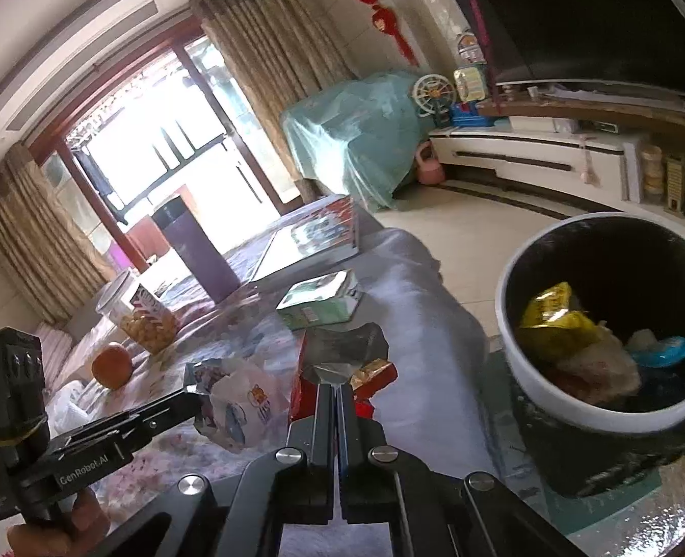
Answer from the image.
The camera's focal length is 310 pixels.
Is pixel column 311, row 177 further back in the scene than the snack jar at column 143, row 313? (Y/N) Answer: Y
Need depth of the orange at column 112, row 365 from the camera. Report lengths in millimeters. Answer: ~463 millimeters
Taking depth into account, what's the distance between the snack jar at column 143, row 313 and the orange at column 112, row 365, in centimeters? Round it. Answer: ~14 centimeters
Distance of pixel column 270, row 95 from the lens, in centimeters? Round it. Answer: ~211 centimeters
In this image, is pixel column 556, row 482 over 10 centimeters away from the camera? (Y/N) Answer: Y
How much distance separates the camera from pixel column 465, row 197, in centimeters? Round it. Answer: ~148 centimeters
